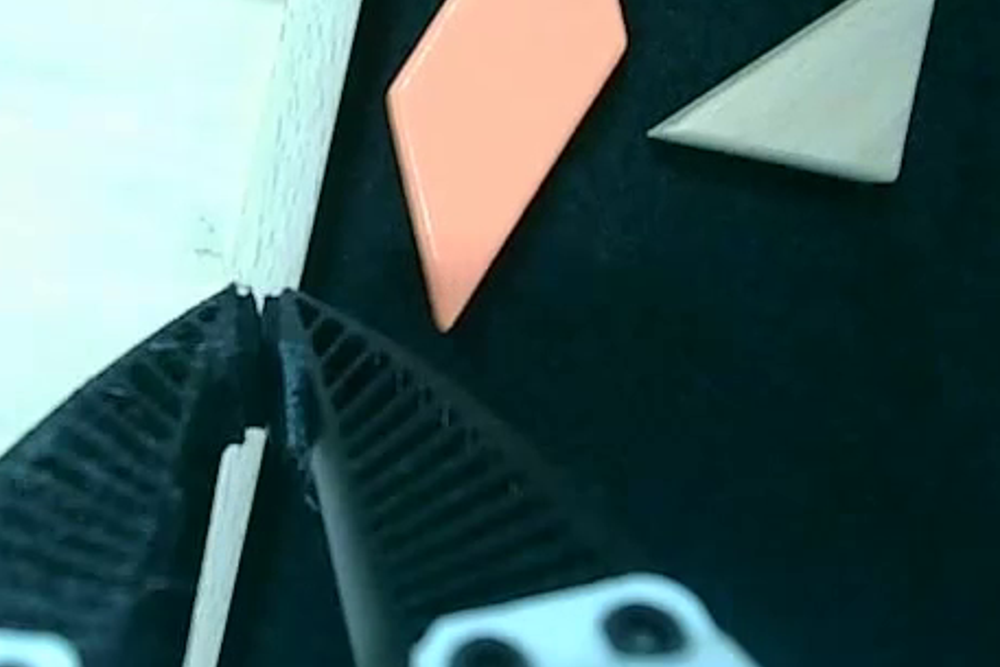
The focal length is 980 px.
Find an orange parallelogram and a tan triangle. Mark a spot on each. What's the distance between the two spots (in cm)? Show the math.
Orange parallelogram: at (508, 68), depth: about 13.9 cm
Tan triangle: at (808, 90), depth: about 14.2 cm
Difference across the image: about 4.4 cm
Depth difference = 14.2 - 13.9 = 0.3 cm
Distance = sqrt(difference across the image^2 + depth difference^2) = sqrt(4.4^2 + 0.3^2) = 4.4 cm
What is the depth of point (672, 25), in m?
0.149
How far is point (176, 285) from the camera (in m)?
0.144
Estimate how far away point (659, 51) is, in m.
0.149
